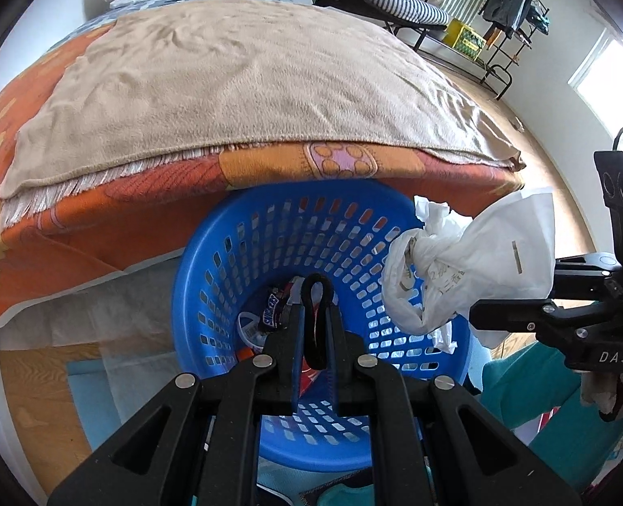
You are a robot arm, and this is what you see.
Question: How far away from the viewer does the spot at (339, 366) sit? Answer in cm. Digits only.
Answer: 7.6

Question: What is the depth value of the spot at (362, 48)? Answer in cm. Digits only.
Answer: 27.1

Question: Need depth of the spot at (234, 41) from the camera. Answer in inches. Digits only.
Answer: 7.5

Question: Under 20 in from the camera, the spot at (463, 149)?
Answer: yes

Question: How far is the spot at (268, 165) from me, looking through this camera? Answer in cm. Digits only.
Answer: 14.0

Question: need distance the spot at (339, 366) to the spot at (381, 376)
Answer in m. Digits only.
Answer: 0.015

